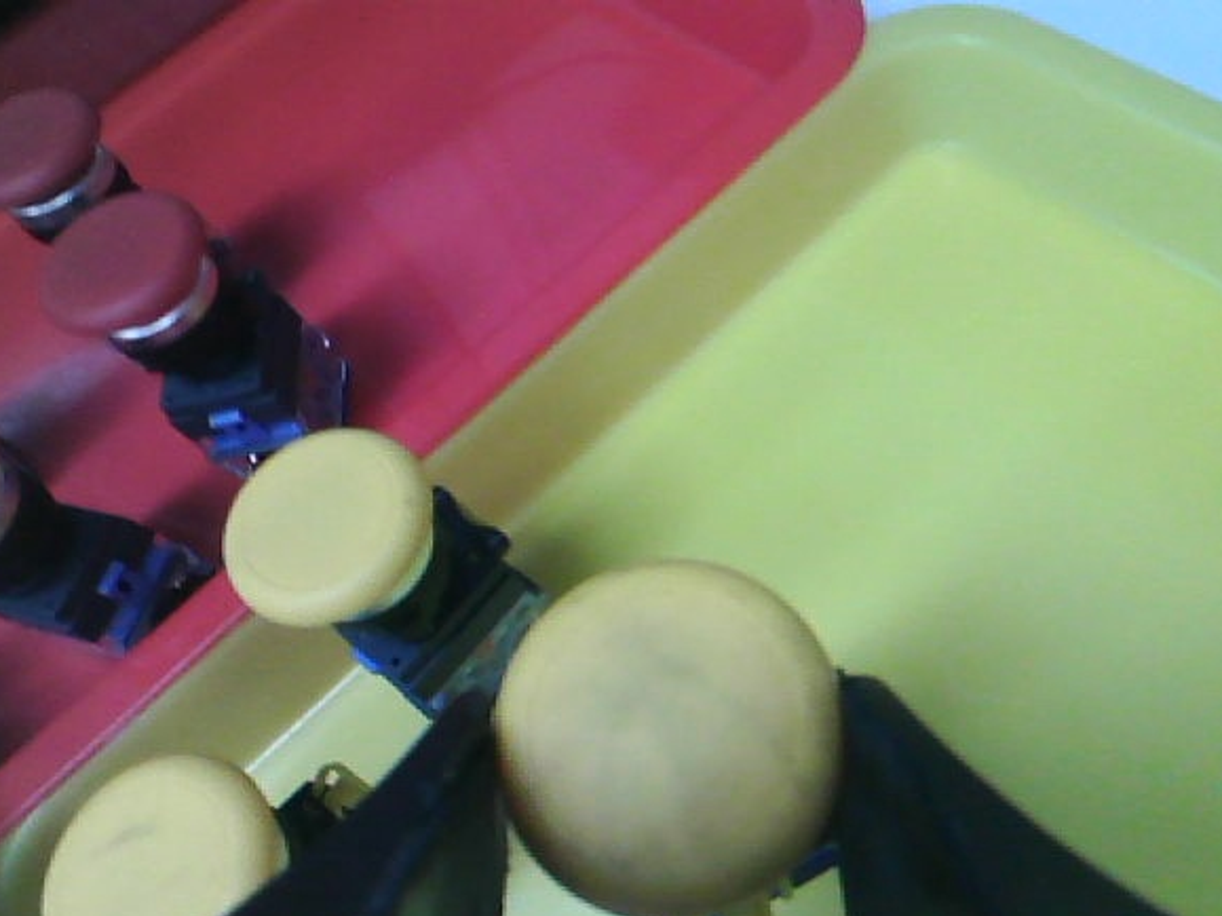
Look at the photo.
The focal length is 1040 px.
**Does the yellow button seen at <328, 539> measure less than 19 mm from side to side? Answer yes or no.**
No

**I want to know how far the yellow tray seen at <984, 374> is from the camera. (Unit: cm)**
Roughly 25.5 cm from the viewpoint.

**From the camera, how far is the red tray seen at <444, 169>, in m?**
It's 0.324 m away.

